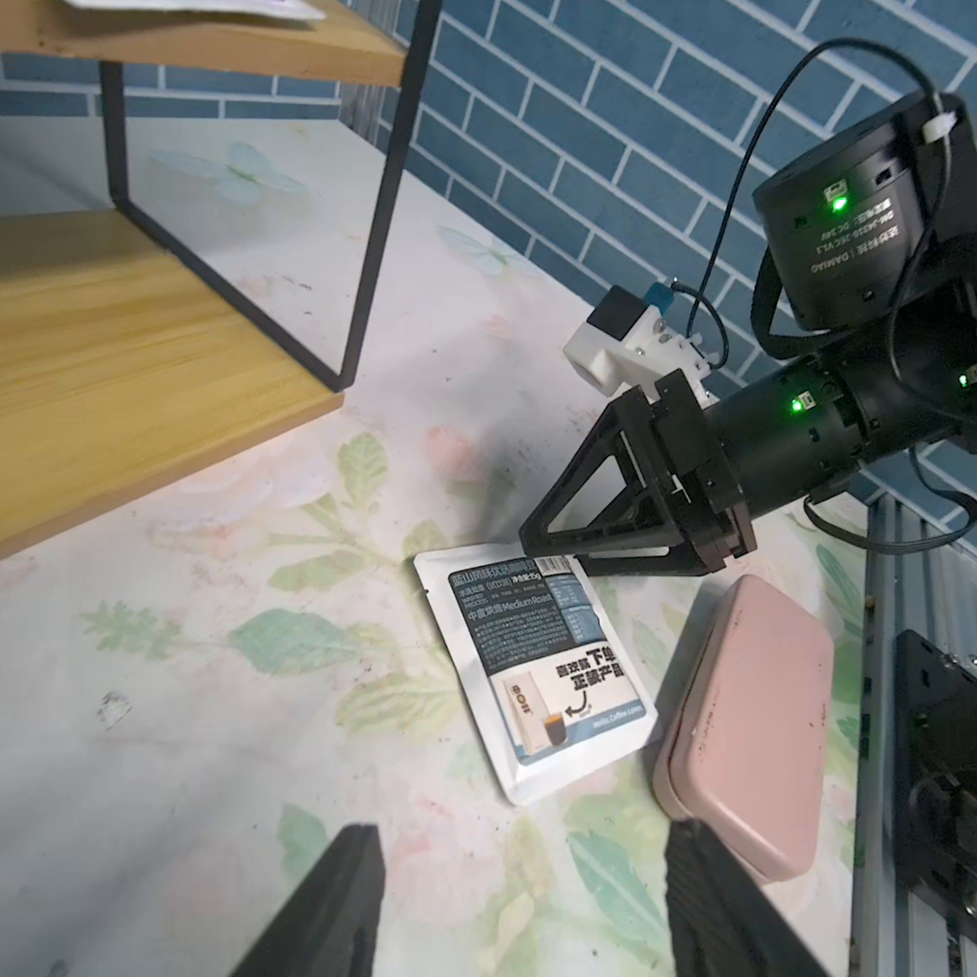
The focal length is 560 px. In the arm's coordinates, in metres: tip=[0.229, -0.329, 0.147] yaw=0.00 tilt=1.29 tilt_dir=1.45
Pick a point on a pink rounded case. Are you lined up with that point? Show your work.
Pink rounded case: at (738, 772)
Spot straight below the gripper: (359, 971)
Gap right in the picture ≈ 0.151 m
Gap up in the picture ≈ 0.072 m
Picture right, in the arm's axes = (cos(yaw), sin(yaw)) = (cos(0.00), sin(0.00)) = (1.000, 0.000)
Picture up, in the arm's axes = (-sin(yaw), cos(yaw)) = (0.000, 1.000)
Move = gap right × picture right + gap up × picture up = 0.151 × (1.000, 0.000) + 0.072 × (0.000, 1.000) = (0.151, 0.072) m
Target = tip + move = (0.229, -0.329) + (0.151, 0.072) = (0.380, -0.257) m
Distance to move = √(0.151² + 0.072²) = 0.167 m
Lined up (within 0.02 m)? 0.167 ≥ 0.02, so no
